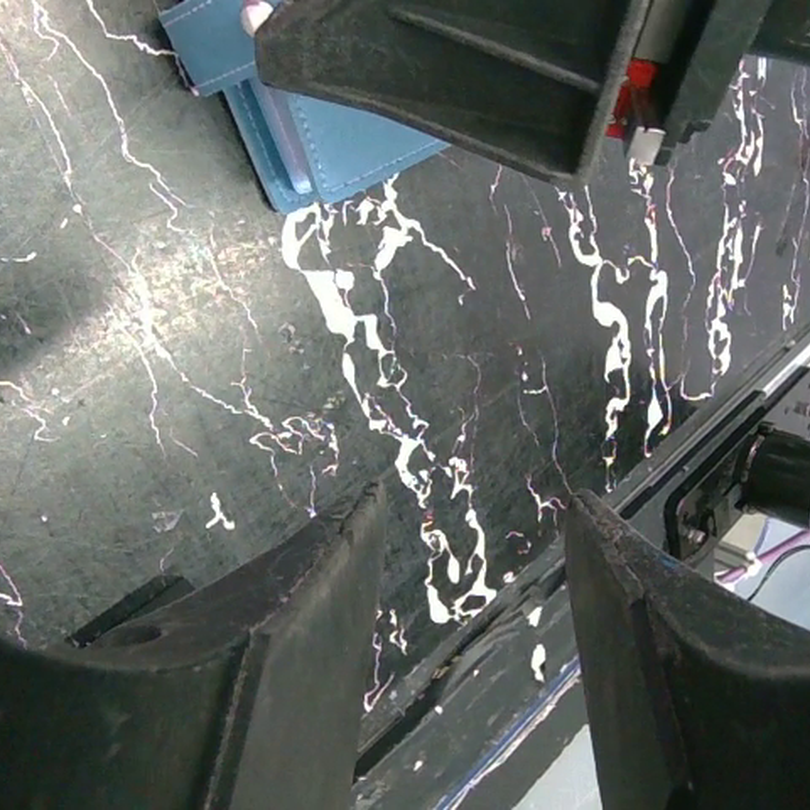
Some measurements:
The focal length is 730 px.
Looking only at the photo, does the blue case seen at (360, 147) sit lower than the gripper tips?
No.
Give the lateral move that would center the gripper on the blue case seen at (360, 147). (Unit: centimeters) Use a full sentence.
With respect to the gripper tips, the lateral displacement of the blue case seen at (360, 147) is 3.5 centimeters to the left.
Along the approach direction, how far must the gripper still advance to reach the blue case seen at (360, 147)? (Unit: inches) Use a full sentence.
Moving straight along its axis, the tool tip reaches the level of the blue case seen at (360, 147) after 4.8 inches.
